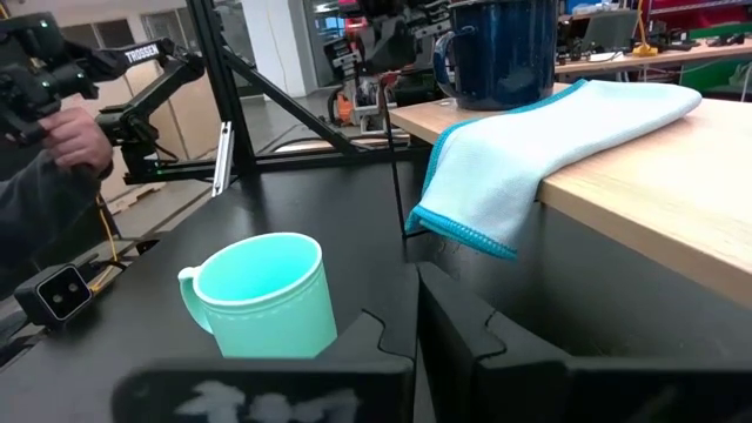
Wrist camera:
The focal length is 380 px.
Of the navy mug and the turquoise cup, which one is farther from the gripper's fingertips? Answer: the navy mug
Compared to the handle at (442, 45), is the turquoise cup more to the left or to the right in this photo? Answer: left
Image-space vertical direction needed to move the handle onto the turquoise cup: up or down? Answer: down
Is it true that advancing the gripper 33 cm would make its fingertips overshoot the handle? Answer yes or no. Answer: yes
